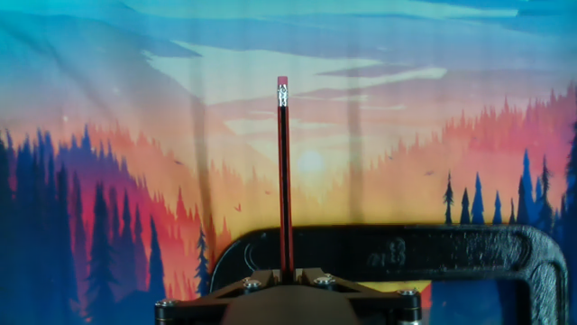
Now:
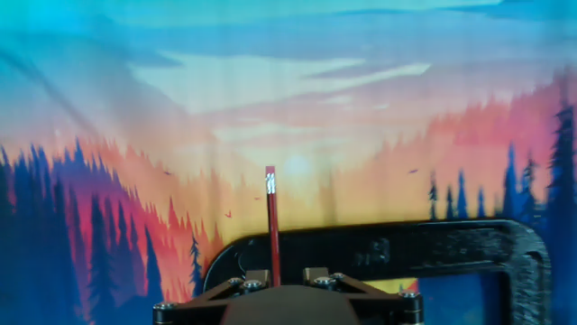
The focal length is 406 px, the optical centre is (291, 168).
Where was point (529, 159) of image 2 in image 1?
[544, 167]
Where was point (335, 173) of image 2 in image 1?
[349, 172]
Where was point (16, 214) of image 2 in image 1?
[16, 200]
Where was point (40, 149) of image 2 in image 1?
[46, 134]
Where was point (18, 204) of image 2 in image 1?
[19, 189]
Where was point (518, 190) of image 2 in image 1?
[534, 197]
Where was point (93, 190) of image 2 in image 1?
[99, 177]
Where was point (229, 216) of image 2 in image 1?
[238, 209]
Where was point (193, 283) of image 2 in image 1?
[198, 278]
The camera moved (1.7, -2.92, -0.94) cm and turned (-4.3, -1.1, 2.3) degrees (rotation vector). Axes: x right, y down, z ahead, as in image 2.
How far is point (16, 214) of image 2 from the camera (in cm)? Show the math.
In image 1: (16, 200)
Lens distortion: small
With the camera's turn undone = (16, 200) rotated by (4.3, 1.1, -2.3) degrees = (29, 180)
Shift in y = 180 - 214 = -34 px
Pixels from centre = 180 - 168 = 12 px
Depth = (focal length × move down - pixels from centre × move ahead) / shift = (406 × (-2.92) - 12 × (-0.94)) / (-34) = (-1185.52 - (-11.28)) / (-34) = -1174.24 / (-34) = 34.5 cm
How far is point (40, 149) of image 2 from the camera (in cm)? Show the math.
In image 1: (46, 134)
Lens distortion: small
With the camera's turn undone = (46, 134) rotated by (4.3, 1.1, -2.3) degrees = (53, 113)
Shift in y = 113 - 149 = -36 px
Pixels from centre = 113 - 168 = -55 px
Depth = (focal length × move down - pixels from centre × move ahead) / shift = (406 × (-2.92) - (-55) × (-0.94)) / (-36) = (-1185.52 - 51.7) / (-36) = -1237.22 / (-36) = 34.4 cm
